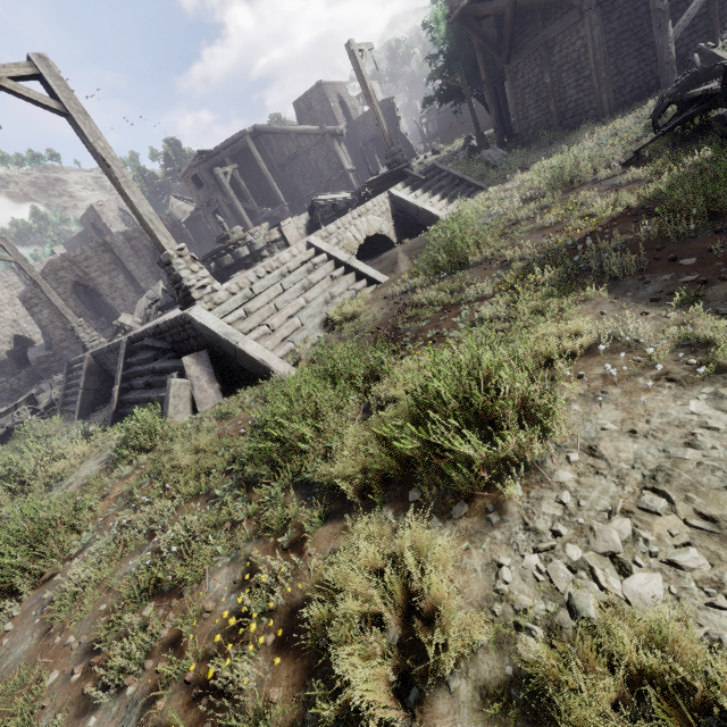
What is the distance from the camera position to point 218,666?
2111 mm

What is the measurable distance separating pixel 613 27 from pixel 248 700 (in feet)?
69.0

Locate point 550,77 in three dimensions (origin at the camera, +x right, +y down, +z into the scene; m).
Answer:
(8.20, -12.53, 15.95)

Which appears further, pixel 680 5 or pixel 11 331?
pixel 11 331

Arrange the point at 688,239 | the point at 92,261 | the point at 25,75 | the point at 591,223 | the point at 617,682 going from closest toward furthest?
the point at 617,682 → the point at 688,239 → the point at 591,223 → the point at 25,75 → the point at 92,261

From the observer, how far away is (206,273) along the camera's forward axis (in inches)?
311

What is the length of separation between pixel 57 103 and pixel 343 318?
625 centimetres

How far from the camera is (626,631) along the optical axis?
4.61ft

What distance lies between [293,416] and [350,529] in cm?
179

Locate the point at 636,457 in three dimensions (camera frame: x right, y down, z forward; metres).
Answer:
(1.65, 0.57, 2.19)

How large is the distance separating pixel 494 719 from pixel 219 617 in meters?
1.95

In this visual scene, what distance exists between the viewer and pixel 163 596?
120 inches

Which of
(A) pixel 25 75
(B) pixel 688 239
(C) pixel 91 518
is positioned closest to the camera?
(B) pixel 688 239

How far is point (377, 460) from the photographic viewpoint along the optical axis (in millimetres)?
3029

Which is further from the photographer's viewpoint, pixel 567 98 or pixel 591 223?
pixel 567 98

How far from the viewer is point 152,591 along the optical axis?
10.2ft

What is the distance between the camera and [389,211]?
11.7 meters

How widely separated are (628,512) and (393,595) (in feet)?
4.41

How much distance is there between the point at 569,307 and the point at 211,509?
173 inches

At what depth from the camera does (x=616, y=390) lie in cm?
270

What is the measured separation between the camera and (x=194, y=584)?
9.16 feet

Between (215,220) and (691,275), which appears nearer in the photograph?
(691,275)

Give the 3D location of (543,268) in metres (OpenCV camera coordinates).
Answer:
(2.48, -1.31, 5.01)
